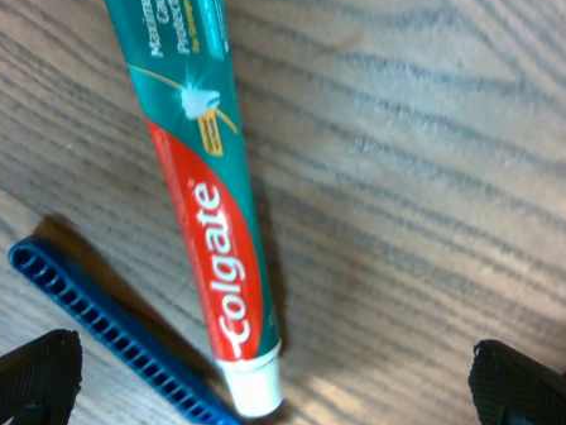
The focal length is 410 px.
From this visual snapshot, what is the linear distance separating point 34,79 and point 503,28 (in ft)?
0.450

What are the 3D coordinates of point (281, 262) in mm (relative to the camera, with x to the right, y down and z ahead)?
(-1, 16, 136)

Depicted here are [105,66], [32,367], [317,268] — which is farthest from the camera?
[317,268]

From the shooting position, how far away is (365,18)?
4.62 inches

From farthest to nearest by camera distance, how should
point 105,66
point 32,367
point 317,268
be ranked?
1. point 317,268
2. point 105,66
3. point 32,367

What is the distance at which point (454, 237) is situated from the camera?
138 millimetres

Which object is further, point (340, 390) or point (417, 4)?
point (340, 390)

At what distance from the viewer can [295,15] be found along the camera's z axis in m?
0.116

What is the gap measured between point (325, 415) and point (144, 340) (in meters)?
0.073

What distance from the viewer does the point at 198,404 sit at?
5.44 inches

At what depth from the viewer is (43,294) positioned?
0.435ft

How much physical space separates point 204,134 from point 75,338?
5.7 centimetres

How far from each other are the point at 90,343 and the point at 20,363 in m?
0.069

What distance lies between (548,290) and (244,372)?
11.1 centimetres

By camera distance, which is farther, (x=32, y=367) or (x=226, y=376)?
(x=226, y=376)

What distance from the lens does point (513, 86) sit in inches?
4.97

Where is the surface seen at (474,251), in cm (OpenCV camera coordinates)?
(6.5, 1.3, 14.0)

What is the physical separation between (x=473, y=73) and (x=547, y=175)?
4.3cm

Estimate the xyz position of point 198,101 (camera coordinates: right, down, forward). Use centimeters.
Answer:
(-2.0, -2.7, 9.9)

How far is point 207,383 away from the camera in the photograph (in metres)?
0.146

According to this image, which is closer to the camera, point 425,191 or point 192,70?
point 192,70

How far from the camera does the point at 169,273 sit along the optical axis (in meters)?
0.134

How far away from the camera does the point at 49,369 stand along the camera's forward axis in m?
0.083
